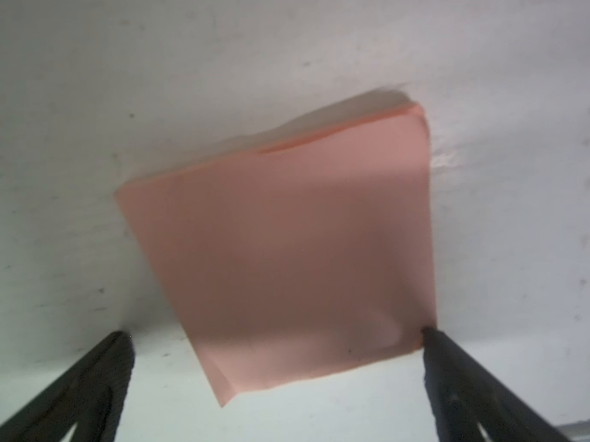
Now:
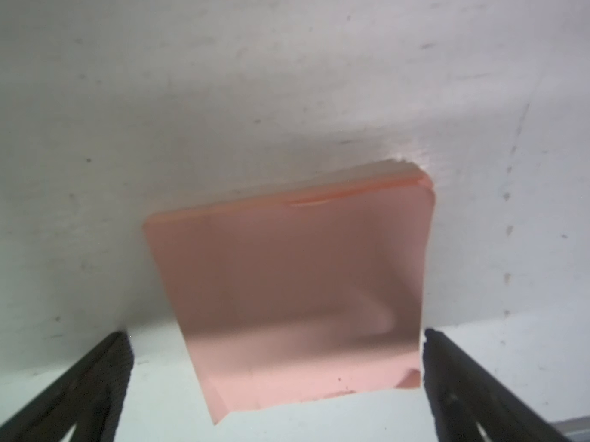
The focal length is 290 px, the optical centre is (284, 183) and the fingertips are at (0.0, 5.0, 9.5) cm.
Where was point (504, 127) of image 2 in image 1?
[585, 58]
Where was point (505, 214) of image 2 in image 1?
[582, 165]
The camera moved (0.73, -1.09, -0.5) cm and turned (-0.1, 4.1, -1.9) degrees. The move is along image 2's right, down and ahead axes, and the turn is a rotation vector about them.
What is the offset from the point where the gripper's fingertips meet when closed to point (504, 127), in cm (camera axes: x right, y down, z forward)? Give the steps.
Match in image 1: (585, 58)
Lens distortion: small
Without the rotation = (585, 58) rotated by (0.1, -4.1, 1.9) degrees = (549, 75)
Shift in y = 75 - 127 = -52 px
Pixels from centre = 75 - 183 = -108 px
Depth = (focal length * move down - pixels from centre * move ahead) / shift = (290 * (-1.09) - (-108) * (-0.5)) / (-52) = (-316.1 - 54) / (-52) = -370.1 / (-52) = 7.1 cm
Right of the camera = (x - centre x) * depth / focal length = (504 - 284) * 7.1 / 290 = 5.4 cm
Down from the camera = (y - centre y) * depth / focal length = (127 - 183) * 7.1 / 290 = -1.4 cm
Offset = (right, down, depth) - fingertips = (5.4, -1.4, 7.1) - (0.0, 5.0, 9.5) = (5.4, -6.4, -2.4) cm
Between the fingers? no
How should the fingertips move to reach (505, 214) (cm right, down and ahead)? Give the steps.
Match in image 1: (582, 165)
Lens distortion: small
Without the rotation = (582, 165) rotated by (0.1, -4.1, 1.9) degrees = (543, 175)
Shift in y = 175 - 214 = -39 px
Pixels from centre = 175 - 183 = -8 px
Depth = (focal length * move down - pixels from centre * move ahead) / shift = (290 * (-1.09) - (-8) * (-0.5)) / (-39) = (-316.1 - 4) / (-39) = -320.1 / (-39) = 8.2 cm
Right of the camera = (x - centre x) * depth / focal length = (505 - 284) * 8.2 / 290 = 6.2 cm
Down from the camera = (y - centre y) * depth / focal length = (214 - 183) * 8.2 / 290 = 0.9 cm
Offset = (right, down, depth) - fingertips = (6.2, 0.9, 8.2) - (0.0, 5.0, 9.5) = (6.2, -4.1, -1.3) cm
Between the fingers? no
